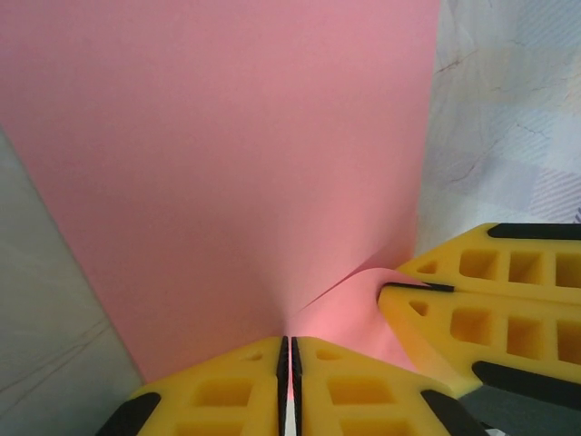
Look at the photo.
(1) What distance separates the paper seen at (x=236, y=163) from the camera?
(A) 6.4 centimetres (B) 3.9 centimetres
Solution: (A) 6.4 centimetres
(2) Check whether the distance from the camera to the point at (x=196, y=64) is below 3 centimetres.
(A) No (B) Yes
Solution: (A) No
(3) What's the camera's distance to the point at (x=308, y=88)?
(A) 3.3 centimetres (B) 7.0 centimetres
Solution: (B) 7.0 centimetres
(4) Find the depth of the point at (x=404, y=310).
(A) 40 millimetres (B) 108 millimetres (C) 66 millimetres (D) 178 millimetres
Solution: (B) 108 millimetres
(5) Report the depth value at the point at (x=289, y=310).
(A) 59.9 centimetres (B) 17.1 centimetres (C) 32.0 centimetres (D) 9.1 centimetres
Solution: (D) 9.1 centimetres
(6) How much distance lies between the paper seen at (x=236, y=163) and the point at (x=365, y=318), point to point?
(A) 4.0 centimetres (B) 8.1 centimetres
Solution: (B) 8.1 centimetres
